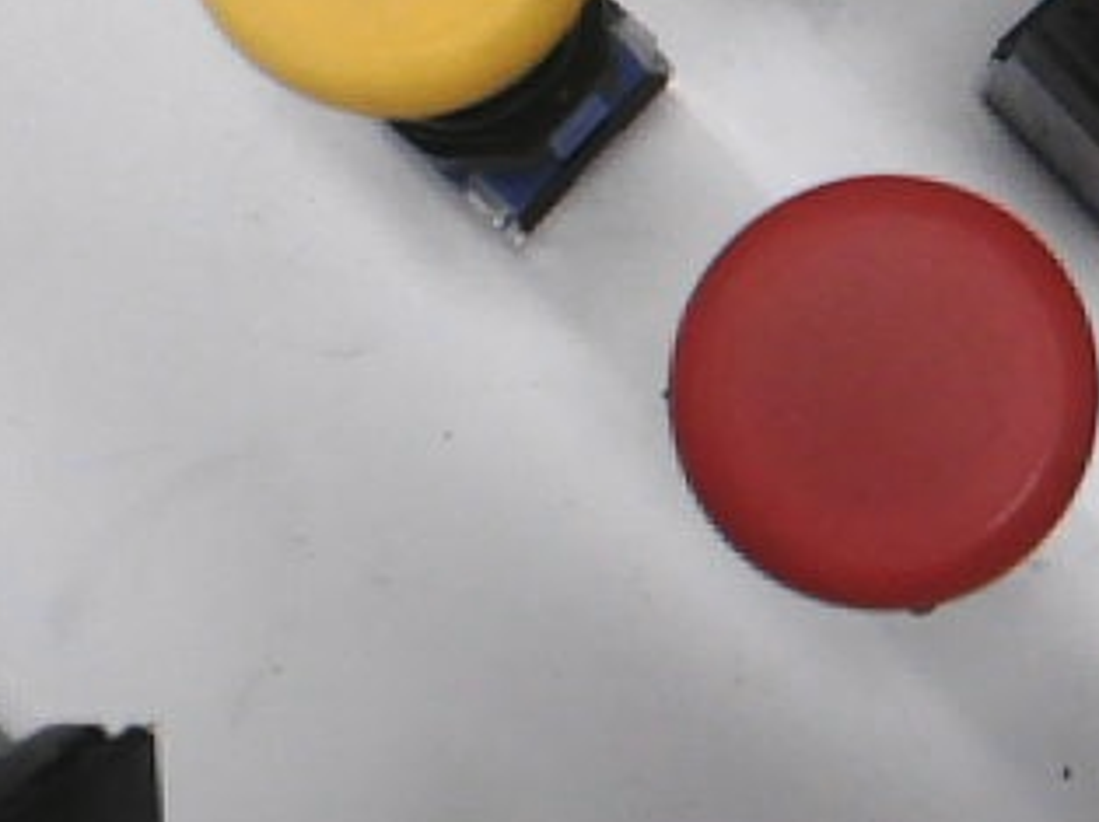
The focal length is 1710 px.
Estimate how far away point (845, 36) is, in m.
0.227
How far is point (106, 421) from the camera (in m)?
0.223
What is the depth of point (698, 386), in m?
0.150
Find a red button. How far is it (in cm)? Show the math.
Pixel: (883, 372)
Opposite edges: (885, 180), (885, 606)
Size in the image = 606 − 180 = 426 px
Physical size ≈ 3.8 cm
Distance = focal length × physical size ÷ size in the image = 1710 × 3.8 ÷ 426 = 15.3 cm
